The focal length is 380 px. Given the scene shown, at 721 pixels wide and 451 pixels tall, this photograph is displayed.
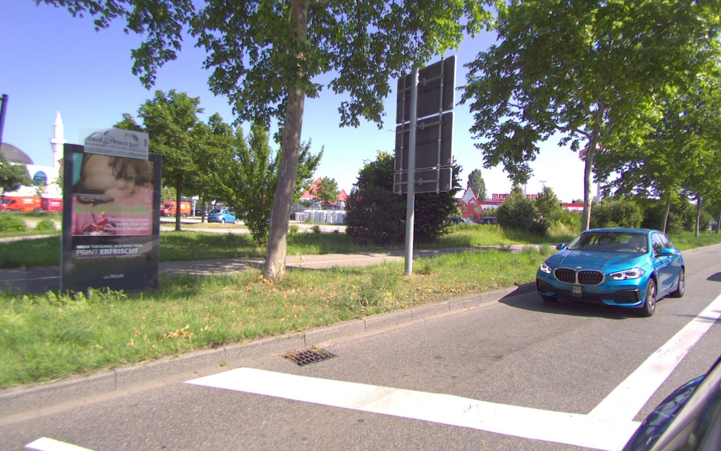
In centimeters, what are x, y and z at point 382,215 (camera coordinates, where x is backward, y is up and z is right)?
(-1847, 49, 108)

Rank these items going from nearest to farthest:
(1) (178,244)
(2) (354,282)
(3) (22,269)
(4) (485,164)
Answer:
(2) (354,282) < (3) (22,269) < (1) (178,244) < (4) (485,164)

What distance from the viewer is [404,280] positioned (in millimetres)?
8358

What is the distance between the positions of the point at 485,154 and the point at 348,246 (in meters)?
7.22

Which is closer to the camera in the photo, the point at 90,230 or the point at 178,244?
the point at 90,230

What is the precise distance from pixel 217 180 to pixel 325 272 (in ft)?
25.6

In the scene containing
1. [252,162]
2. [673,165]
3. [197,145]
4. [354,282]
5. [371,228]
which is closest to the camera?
[354,282]

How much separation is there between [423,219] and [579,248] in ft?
37.6

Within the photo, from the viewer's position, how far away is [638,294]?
20.4ft

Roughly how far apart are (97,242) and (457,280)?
6.88 meters

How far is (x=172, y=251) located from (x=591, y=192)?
16.6m

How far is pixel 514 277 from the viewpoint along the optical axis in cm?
913

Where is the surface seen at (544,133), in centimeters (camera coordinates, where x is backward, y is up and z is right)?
(-1738, 401, 834)

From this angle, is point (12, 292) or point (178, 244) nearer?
point (12, 292)

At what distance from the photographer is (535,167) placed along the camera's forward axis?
19.8 metres

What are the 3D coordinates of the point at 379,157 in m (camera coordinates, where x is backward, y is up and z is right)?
(-20.24, 3.47, 1.01)

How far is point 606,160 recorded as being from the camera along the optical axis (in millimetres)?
25603

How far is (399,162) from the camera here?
392 inches

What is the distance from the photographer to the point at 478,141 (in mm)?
16806

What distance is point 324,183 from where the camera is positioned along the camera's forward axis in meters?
68.0

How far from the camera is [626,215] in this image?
1699 inches

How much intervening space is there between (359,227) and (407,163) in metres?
9.07

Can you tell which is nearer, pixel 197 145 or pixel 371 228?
pixel 371 228
